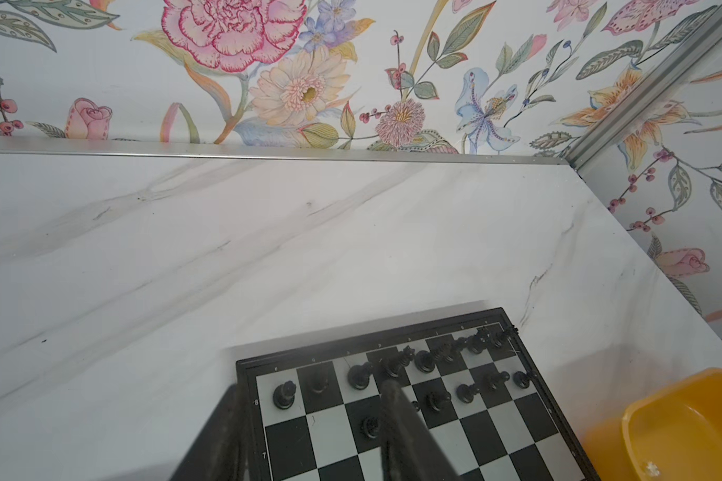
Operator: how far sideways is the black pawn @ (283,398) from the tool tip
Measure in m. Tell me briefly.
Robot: My estimate is 0.023 meters left.
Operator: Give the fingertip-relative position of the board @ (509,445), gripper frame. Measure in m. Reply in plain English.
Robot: 0.183 meters right, 0.246 meters down and 0.134 meters forward, relative to the hand.
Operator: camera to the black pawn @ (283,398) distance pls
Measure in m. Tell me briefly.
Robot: Close to 0.283 meters.
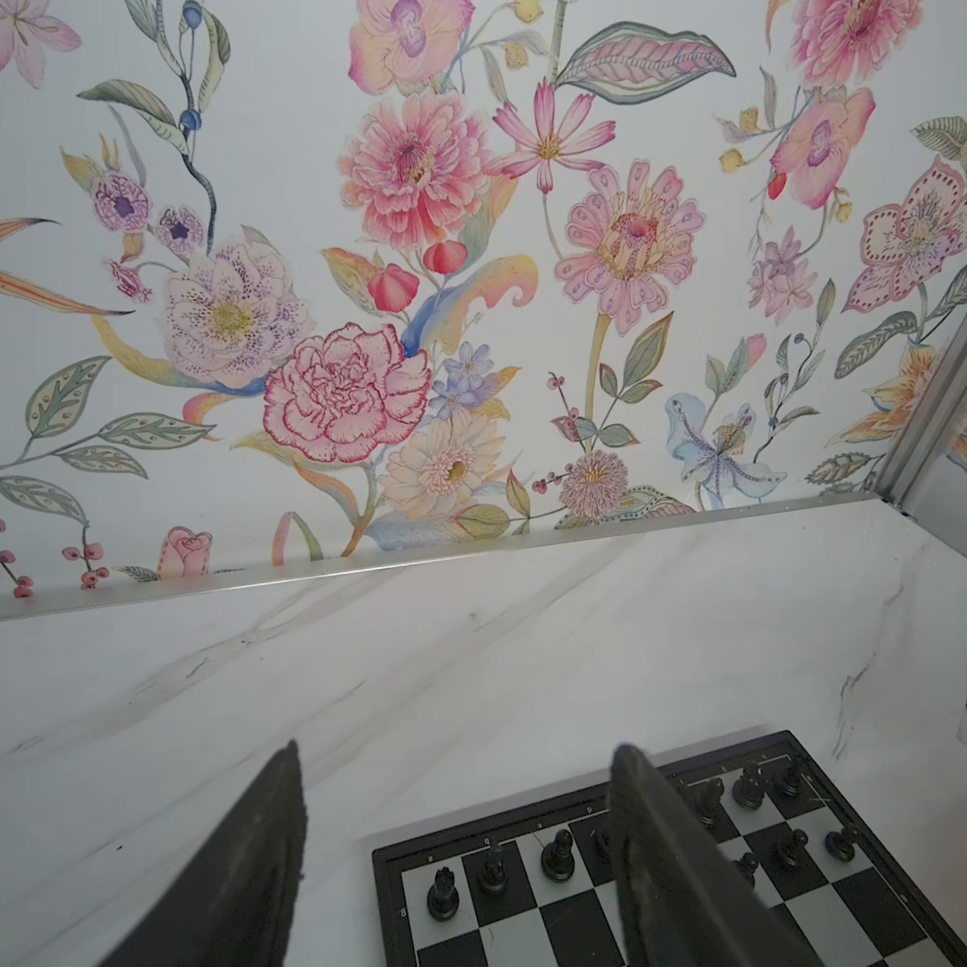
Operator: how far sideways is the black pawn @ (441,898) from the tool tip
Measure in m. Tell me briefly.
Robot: My estimate is 0.007 meters left.
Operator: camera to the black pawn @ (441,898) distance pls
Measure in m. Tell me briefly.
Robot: Close to 0.295 meters.
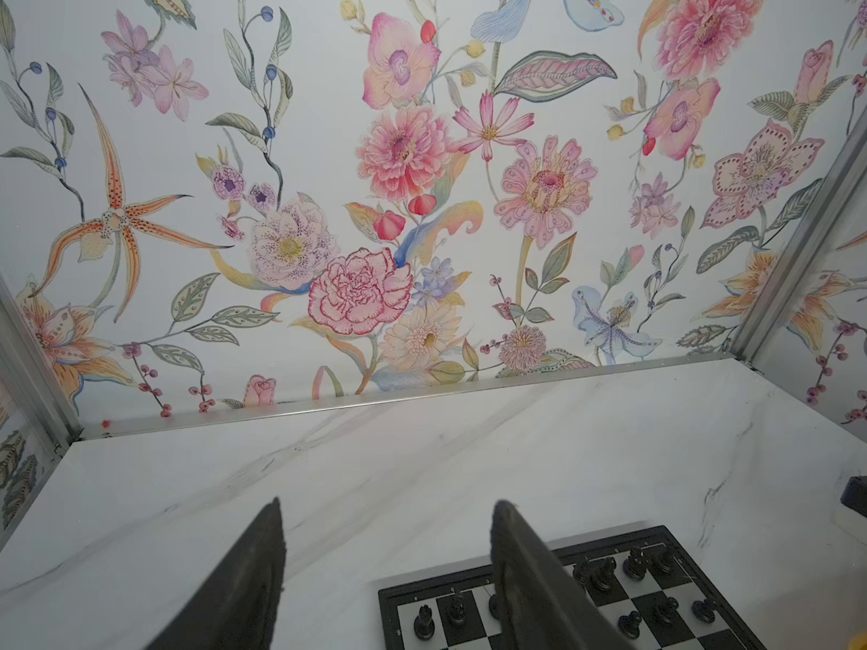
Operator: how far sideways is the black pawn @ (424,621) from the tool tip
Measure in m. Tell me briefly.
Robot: My estimate is 0.032 meters right.
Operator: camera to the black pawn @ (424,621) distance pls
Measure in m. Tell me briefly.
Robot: Close to 0.308 meters.
